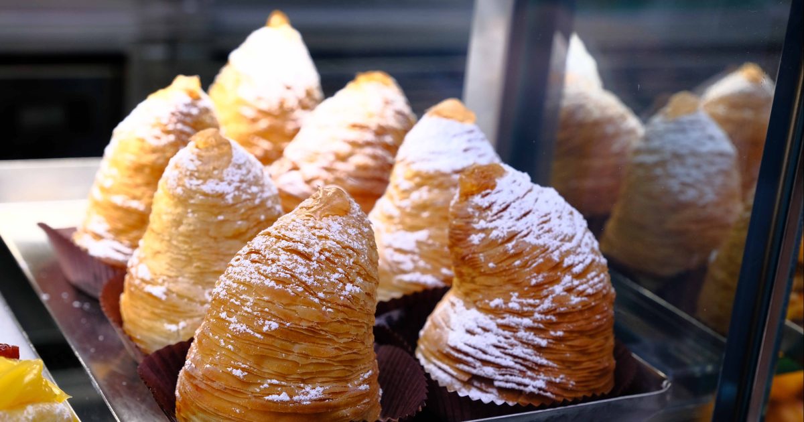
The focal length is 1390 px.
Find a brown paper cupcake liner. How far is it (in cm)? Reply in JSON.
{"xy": [115, 314], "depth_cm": 65.4}
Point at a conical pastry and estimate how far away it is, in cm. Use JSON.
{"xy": [519, 297], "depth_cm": 60.4}
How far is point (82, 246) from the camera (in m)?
0.704
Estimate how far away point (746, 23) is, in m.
0.643
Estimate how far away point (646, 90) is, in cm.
69.9
